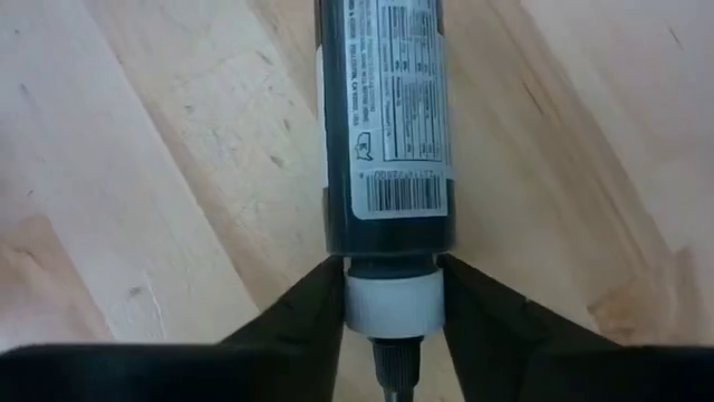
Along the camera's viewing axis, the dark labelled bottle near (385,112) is 8.3 centimeters out.
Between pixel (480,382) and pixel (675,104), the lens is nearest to pixel (480,382).
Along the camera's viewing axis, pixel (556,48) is 11.7 centimeters out.
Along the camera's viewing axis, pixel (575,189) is 11.5 centimeters out.
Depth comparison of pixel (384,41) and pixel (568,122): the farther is pixel (568,122).
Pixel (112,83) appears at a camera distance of 11.4 centimeters.
